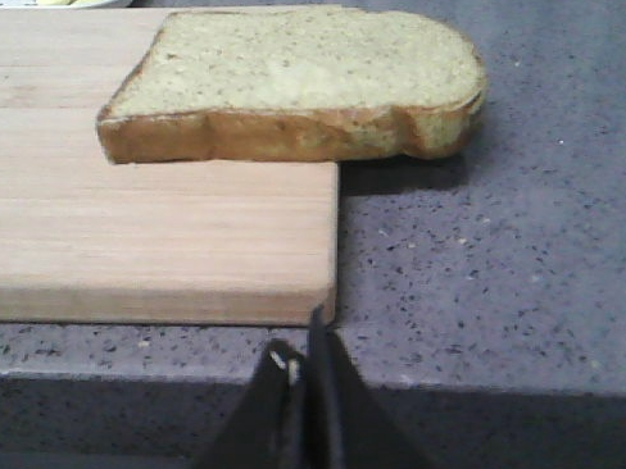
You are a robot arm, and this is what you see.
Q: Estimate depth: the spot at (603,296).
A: about 0.195 metres
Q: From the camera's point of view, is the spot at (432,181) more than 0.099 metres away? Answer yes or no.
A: yes
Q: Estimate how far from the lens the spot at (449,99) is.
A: about 0.230 metres
